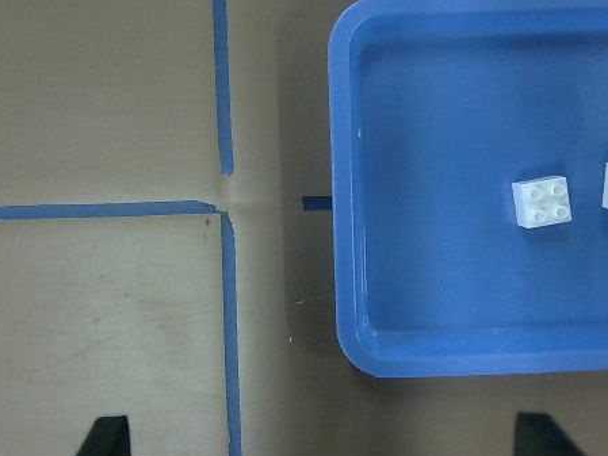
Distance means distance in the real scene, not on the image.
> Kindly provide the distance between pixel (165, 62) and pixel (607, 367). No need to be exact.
Just about 39 cm.
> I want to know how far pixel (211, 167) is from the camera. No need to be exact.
Looks like 46 cm.
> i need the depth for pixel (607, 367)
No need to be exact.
It's roughly 46 cm from the lens.
